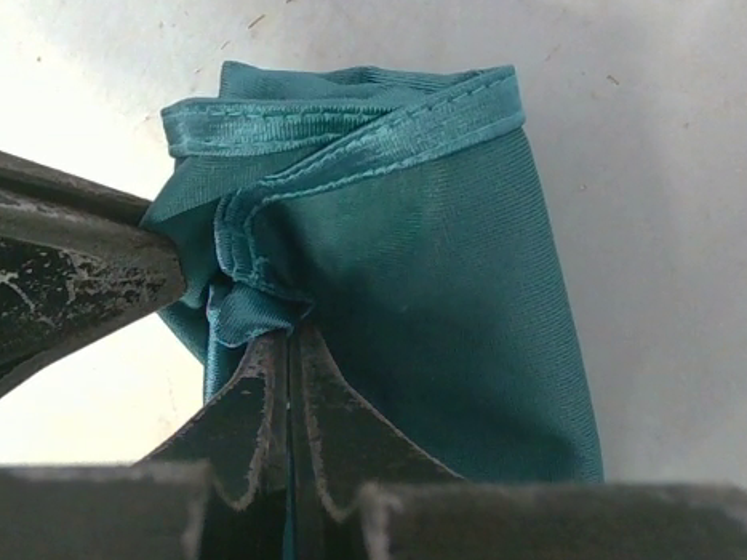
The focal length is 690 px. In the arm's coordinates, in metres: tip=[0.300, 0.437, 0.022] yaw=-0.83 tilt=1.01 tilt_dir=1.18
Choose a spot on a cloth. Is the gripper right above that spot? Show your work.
Cloth: at (349, 207)
Going straight down, the gripper lands at: (289, 337)
Error right in the picture: about 0.029 m
Error up in the picture: about 0.027 m
Picture right, in the arm's axes = (cos(yaw), sin(yaw)) = (cos(-0.83), sin(-0.83)) = (0.675, -0.738)
Picture up, in the arm's axes = (-sin(yaw), cos(yaw)) = (0.738, 0.675)
Move = error right * picture right + error up * picture up = 0.029 * (0.675, -0.738) + 0.027 * (0.738, 0.675) = (0.040, -0.003) m
New position = tip + move = (0.300, 0.437) + (0.040, -0.003) = (0.340, 0.434) m
Length of the move = sqrt(0.040^2 + (-0.003)^2) = 0.040 m
Lined up (within 0.02 m)? 0.040 >= 0.02, so no
